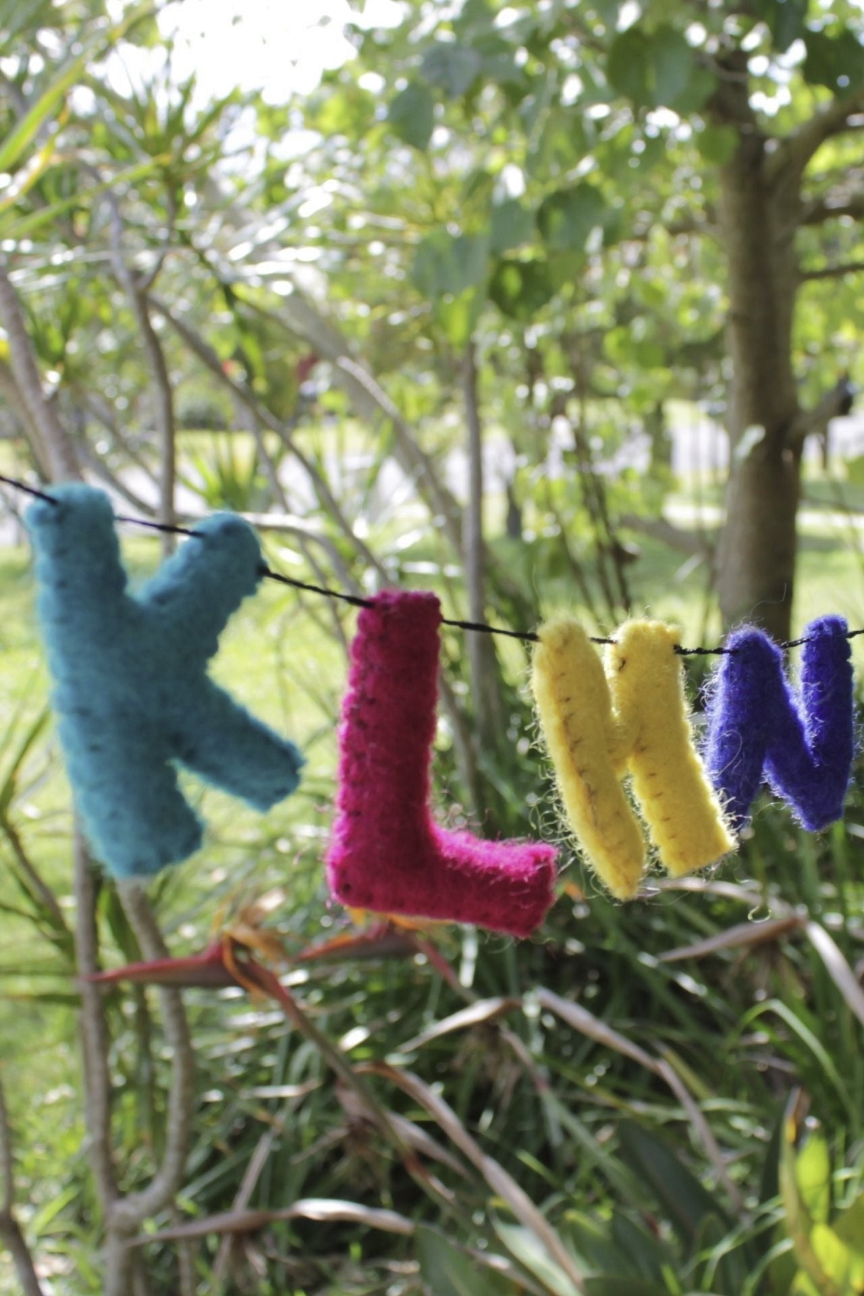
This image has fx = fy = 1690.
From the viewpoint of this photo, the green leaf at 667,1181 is 152.9 cm away.
